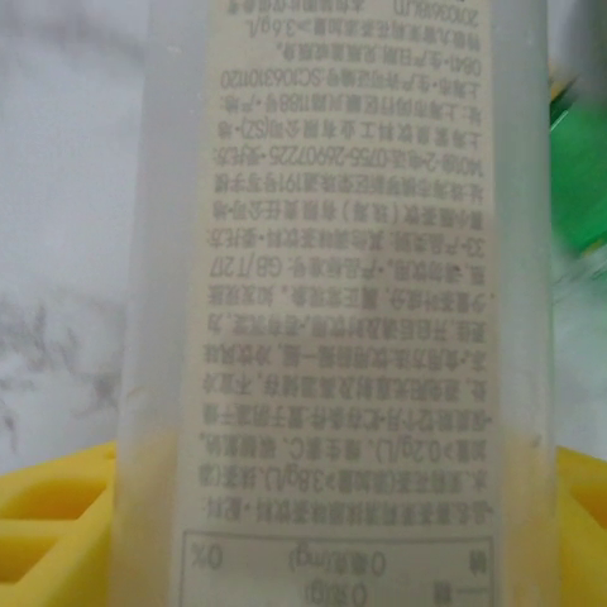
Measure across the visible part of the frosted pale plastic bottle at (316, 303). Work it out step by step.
Real size ≈ 5.0 cm
Opposite edges: (132, 303), (549, 303)
Apparent size = 549 - 132 = 417 px
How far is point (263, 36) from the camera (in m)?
0.060
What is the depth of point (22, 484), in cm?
6.7
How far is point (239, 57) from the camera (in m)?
0.060
